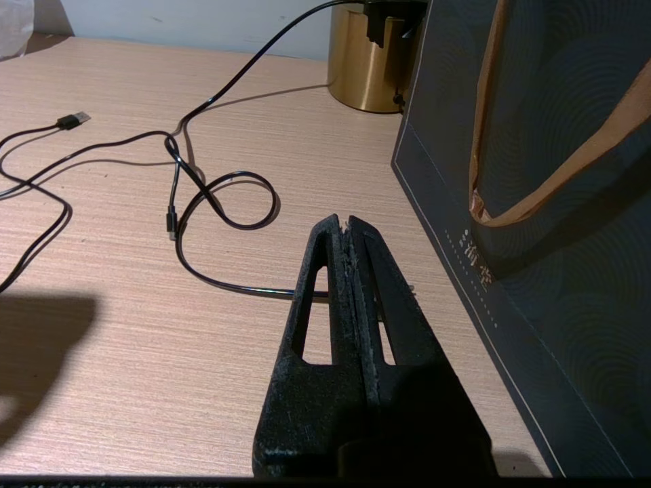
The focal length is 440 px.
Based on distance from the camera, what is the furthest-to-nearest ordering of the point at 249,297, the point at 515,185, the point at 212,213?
1. the point at 212,213
2. the point at 249,297
3. the point at 515,185

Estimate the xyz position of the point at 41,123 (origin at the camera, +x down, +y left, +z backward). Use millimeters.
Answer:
(-131, 307, -457)

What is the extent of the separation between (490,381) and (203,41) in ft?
1.798

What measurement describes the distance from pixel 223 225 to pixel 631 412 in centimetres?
30.5

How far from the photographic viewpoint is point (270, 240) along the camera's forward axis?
0.374 meters

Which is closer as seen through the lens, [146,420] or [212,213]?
[146,420]

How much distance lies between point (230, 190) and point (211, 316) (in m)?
0.140

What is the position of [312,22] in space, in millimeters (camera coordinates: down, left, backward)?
(-292, 18, -573)

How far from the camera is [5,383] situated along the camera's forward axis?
0.886ft

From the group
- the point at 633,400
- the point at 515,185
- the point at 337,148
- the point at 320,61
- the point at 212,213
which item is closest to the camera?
the point at 633,400

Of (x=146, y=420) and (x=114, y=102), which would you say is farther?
(x=114, y=102)

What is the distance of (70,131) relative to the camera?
451mm

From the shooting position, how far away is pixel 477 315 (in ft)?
1.106

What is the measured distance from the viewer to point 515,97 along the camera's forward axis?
0.818 feet

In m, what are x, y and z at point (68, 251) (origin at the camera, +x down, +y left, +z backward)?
(0.006, 0.210, -0.347)

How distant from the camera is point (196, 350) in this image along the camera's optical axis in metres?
0.298

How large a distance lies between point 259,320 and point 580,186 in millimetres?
218

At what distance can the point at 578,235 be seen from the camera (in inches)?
9.04

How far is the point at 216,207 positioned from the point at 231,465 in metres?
0.217

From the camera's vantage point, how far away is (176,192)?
40.3 cm

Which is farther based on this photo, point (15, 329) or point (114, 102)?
point (114, 102)

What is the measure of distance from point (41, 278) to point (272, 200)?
0.199 m

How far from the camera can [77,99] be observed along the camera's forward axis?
0.491 m
